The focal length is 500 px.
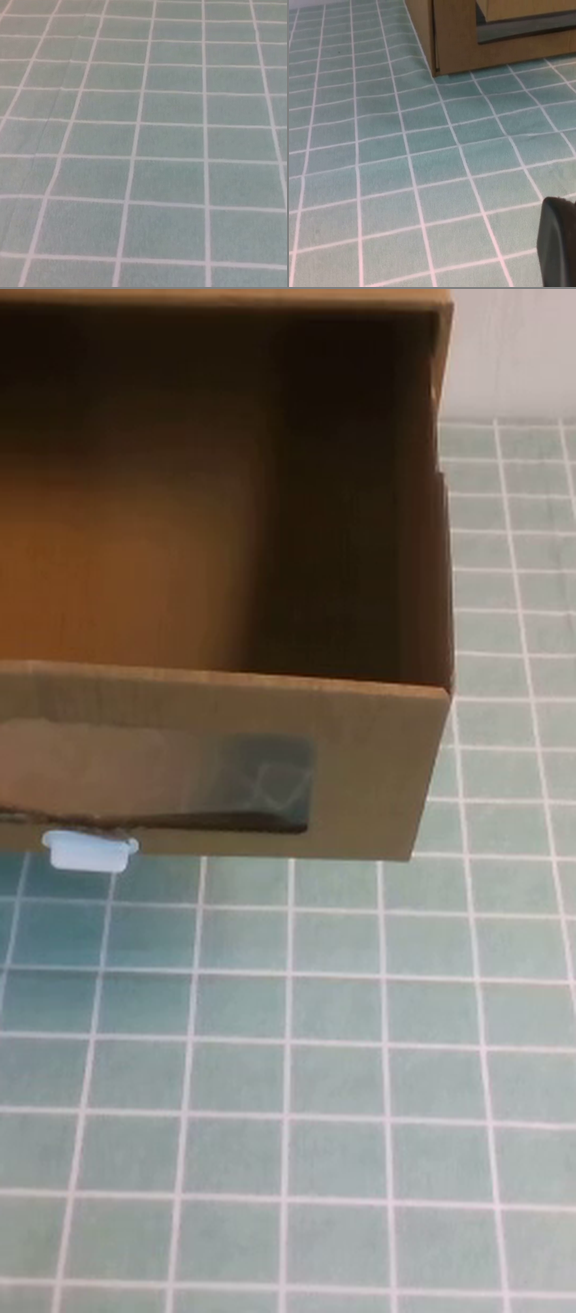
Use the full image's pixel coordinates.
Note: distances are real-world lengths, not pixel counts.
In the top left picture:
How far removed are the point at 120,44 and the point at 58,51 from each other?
5.4cm

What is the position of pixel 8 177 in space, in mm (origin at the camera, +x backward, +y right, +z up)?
(-326, -86, -21)

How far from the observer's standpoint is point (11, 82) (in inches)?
16.16

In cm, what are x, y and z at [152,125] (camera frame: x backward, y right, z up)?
(-36.3, 0.7, 1.3)

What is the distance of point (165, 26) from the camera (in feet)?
1.567

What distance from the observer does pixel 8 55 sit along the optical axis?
44.3 cm

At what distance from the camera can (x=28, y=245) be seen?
28.3 centimetres

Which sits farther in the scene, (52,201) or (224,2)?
(224,2)

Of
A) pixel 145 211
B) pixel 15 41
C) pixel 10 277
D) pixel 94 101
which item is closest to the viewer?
pixel 10 277

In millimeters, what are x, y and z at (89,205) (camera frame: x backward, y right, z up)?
(-305, -33, -37)

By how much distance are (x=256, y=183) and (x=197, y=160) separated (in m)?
0.041

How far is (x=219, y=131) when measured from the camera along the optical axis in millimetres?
356

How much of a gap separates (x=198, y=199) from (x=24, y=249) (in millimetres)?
105

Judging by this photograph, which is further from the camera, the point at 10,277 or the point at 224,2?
the point at 224,2

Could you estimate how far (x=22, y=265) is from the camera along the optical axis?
27.3 centimetres

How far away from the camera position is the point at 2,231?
29.2 cm

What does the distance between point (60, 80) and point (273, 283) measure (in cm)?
23.7

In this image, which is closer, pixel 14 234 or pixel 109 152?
pixel 14 234

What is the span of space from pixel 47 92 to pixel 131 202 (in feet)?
0.450

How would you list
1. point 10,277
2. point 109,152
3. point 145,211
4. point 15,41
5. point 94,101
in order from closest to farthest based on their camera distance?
point 10,277 < point 145,211 < point 109,152 < point 94,101 < point 15,41

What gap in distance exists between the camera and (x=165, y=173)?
1.063 ft

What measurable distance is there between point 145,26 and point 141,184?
21.1 cm

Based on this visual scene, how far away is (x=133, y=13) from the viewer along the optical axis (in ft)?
1.638
